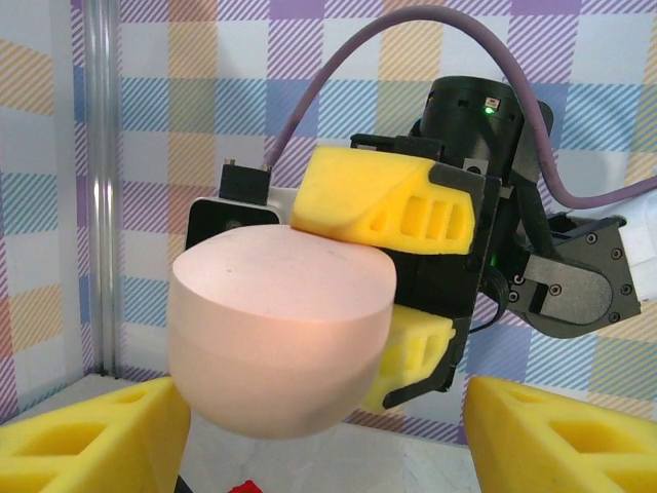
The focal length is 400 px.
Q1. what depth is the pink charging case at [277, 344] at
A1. 5.4 centimetres

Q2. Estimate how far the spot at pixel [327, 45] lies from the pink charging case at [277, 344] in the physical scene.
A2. 64.4 centimetres

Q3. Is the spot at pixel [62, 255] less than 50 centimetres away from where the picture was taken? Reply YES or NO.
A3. NO

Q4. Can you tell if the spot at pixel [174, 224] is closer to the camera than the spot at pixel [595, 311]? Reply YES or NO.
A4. NO

